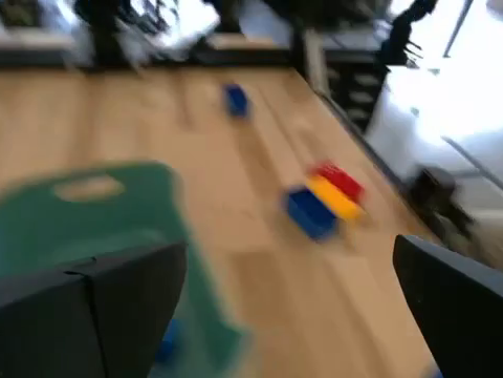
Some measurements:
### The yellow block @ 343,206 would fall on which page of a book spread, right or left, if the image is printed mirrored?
Left

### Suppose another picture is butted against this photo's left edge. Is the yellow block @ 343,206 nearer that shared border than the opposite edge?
No

